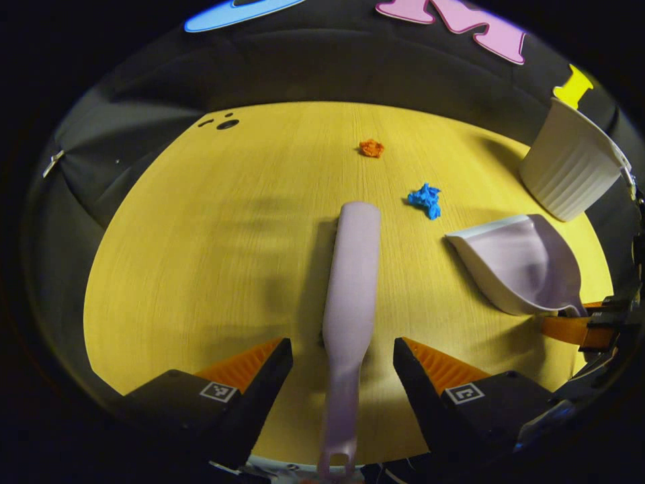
The distance from the camera to the orange scrap near (372, 148) is 27.6 cm.
Of point (377, 377) and the blue crumpled scrap near (426, 199), the more remote from the camera is the blue crumpled scrap near (426, 199).
The distance separating the orange scrap near (372, 148) and the yellow desk near (200, 255) is roughly 26.8 cm.
The depth of point (457, 302) is 16.2 cm.
